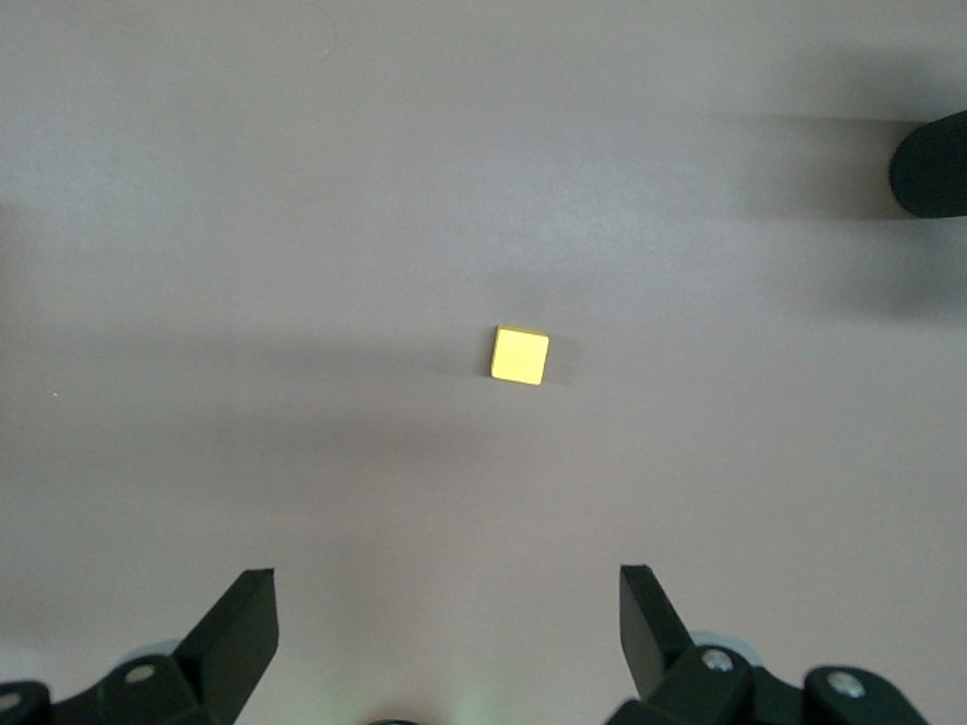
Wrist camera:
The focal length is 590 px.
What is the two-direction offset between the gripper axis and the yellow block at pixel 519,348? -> 4.6 cm to the right and 2.8 cm up
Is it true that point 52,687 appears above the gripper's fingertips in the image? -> no
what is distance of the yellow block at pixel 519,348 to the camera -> around 58.0 cm
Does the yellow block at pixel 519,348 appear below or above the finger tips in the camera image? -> above
